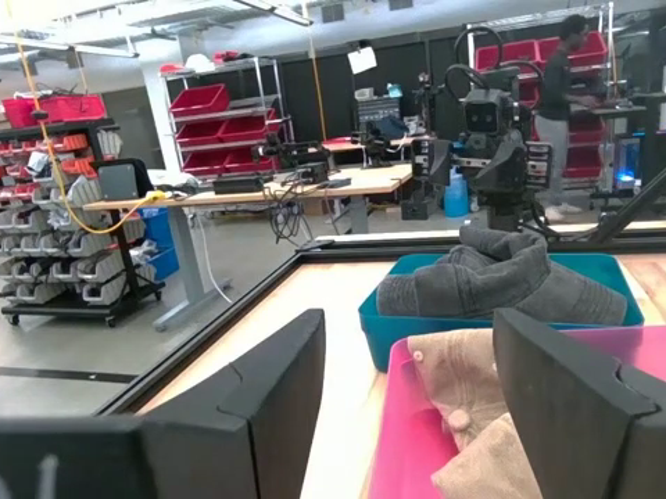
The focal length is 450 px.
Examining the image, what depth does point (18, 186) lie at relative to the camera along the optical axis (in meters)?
3.276

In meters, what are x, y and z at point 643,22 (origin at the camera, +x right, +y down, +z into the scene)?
(2.630, -1.930, 3.579)

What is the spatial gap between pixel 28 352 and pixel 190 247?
1217 millimetres

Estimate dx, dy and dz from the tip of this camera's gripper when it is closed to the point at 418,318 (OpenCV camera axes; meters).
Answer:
(0.062, 0.045, 0.315)

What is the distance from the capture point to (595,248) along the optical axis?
0.696 meters

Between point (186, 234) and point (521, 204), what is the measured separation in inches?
119.29

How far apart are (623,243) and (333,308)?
0.473 meters

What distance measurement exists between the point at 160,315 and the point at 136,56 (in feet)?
11.609

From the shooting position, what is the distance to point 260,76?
5.103 m

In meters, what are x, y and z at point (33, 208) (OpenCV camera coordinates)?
(-2.035, -0.279, 3.232)

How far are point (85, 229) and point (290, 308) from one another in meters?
2.725

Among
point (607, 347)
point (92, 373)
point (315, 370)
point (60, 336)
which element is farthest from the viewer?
point (60, 336)

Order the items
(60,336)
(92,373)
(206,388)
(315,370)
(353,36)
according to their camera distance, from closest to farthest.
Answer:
(206,388) → (315,370) → (92,373) → (60,336) → (353,36)

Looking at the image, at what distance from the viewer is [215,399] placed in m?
0.066

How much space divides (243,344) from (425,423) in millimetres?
285

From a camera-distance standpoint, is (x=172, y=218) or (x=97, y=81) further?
(x=97, y=81)

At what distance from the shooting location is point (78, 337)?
322.5cm

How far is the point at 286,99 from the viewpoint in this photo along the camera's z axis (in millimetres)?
5295

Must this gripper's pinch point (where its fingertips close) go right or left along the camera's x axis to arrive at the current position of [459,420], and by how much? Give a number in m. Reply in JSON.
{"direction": "right", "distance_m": 0.077}

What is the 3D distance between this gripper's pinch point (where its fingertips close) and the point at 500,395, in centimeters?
25.4

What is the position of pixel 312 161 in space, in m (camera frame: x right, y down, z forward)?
(-0.114, -0.524, 2.703)

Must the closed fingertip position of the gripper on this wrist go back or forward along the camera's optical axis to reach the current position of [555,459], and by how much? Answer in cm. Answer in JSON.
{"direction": "back", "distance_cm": 3.3}

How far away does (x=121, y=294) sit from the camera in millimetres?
3453

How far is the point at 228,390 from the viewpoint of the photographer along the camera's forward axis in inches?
2.71

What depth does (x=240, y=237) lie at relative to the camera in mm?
4832

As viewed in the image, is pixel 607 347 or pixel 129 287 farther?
pixel 129 287

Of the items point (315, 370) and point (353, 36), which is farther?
point (353, 36)
